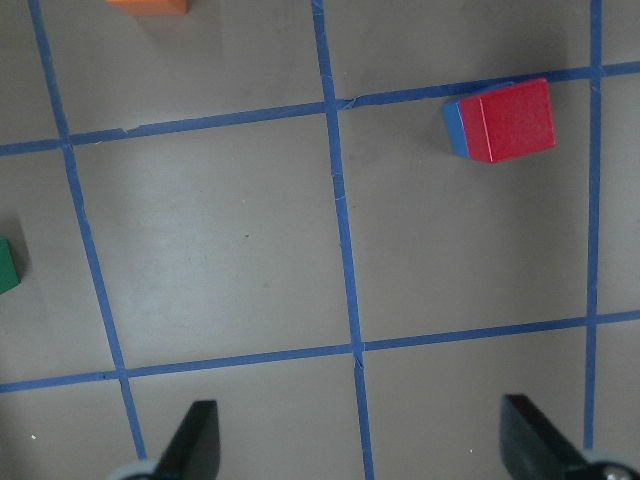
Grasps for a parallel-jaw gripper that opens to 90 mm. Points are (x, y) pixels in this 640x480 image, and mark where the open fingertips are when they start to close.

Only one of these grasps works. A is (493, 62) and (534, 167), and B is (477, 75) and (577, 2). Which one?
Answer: A

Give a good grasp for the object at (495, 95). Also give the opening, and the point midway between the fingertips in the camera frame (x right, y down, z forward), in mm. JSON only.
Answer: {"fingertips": [[506, 58], [506, 177]], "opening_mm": 88, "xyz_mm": [141, -92, 355]}

